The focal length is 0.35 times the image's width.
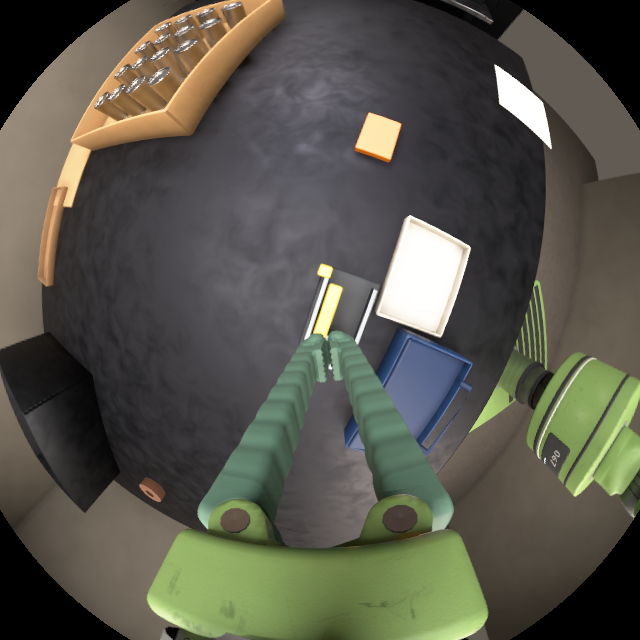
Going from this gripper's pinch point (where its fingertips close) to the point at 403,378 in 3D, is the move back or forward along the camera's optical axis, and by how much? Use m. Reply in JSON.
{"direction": "forward", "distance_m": 0.078}

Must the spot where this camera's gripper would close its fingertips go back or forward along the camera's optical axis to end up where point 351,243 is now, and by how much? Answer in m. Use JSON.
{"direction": "forward", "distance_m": 0.092}

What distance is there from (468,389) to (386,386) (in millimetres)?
146

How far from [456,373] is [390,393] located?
0.127m

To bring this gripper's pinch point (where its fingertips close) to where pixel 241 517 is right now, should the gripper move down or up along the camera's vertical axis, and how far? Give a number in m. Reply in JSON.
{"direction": "down", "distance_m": 0.022}

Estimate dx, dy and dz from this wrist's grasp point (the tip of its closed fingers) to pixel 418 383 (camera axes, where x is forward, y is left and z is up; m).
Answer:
(0.085, -0.144, -0.065)

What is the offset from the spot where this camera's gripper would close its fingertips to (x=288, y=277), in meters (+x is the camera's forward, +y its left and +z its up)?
(0.106, 0.057, 0.099)

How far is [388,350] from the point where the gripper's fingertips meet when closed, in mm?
153

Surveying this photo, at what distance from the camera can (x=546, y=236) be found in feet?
3.349

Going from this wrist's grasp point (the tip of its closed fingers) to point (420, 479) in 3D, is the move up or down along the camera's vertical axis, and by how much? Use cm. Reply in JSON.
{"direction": "down", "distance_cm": 1.7}

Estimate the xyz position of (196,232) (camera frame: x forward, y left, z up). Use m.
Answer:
(0.325, 0.212, 0.150)

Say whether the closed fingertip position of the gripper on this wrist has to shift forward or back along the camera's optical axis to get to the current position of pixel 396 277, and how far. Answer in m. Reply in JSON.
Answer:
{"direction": "forward", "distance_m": 0.096}

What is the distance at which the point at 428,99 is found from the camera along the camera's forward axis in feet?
0.822

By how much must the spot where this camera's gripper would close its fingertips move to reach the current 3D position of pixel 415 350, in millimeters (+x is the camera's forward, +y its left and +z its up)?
(68, -128, -10)

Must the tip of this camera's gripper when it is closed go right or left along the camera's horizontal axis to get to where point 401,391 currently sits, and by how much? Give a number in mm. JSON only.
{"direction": "right", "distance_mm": 116}

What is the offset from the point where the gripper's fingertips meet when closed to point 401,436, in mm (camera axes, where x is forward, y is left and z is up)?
(-154, -24, -13)

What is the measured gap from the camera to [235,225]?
32.2 cm

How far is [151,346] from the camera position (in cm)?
37.2

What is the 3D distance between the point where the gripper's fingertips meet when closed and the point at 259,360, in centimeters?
17.9

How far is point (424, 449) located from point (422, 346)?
0.203 m
